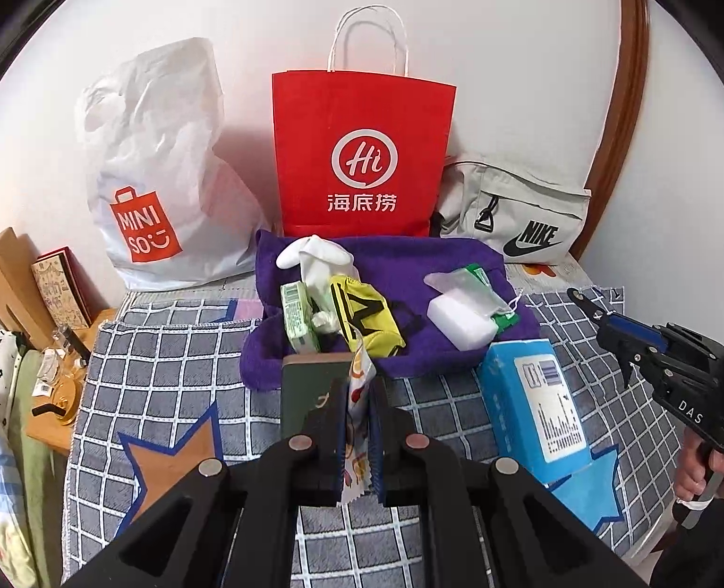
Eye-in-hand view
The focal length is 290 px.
The point at (405, 553) is at a depth of 0.173 m.
In this image, the depth of the point at (322, 496) is roughly 0.060 m.
Going straight from the point at (185, 280) to the point at (181, 124) covers 0.214 m.
The estimated depth of the point at (195, 235) from the camera is 0.291 m.
From the lens, the point at (181, 124) is about 0.213 m away.
The image puts the point at (185, 280) at a depth of 0.349 m.
